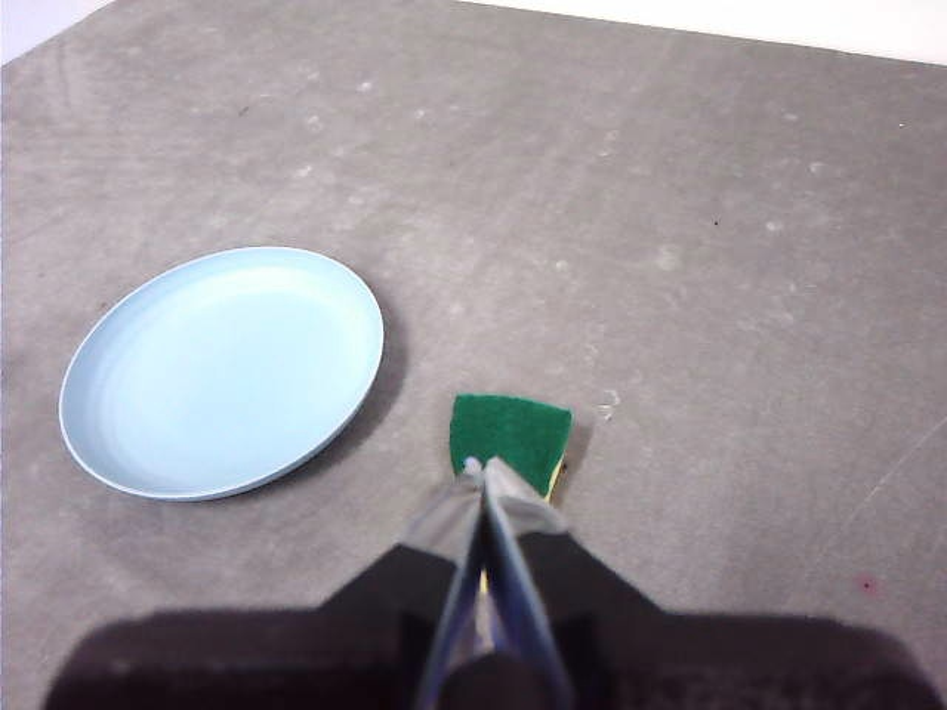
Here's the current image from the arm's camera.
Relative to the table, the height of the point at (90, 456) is 21 mm.
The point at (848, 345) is 0 mm above the table.
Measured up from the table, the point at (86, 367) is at 19 mm.
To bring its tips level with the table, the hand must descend 222 mm.
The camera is 342 mm above the table.
